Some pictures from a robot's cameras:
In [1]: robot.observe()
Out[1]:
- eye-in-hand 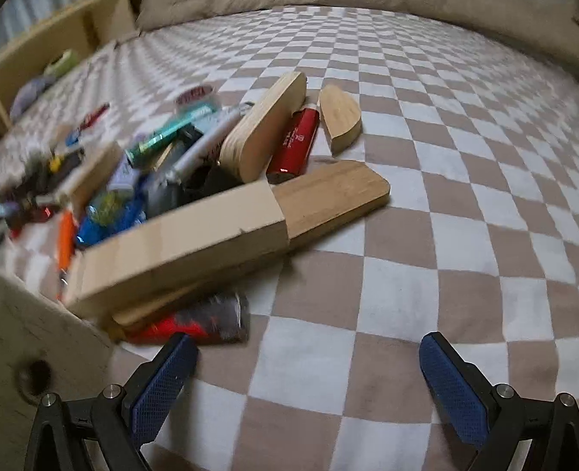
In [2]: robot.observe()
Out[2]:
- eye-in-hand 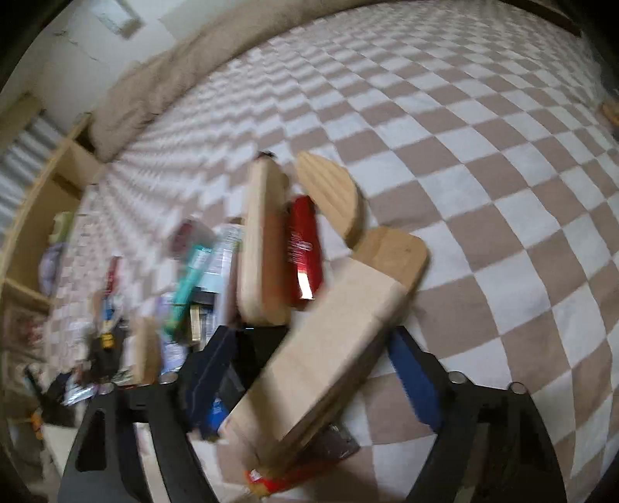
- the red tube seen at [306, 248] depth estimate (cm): 15
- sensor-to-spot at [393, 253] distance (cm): 12
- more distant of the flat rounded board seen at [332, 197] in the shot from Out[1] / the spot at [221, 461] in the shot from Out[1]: flat rounded board seen at [332, 197] in the shot from Out[1]
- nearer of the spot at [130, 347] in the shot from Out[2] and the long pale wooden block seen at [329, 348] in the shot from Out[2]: long pale wooden block seen at [329, 348] in the shot from Out[2]
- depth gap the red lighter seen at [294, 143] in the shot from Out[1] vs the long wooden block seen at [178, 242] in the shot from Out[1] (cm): 7
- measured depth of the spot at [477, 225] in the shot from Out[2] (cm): 11
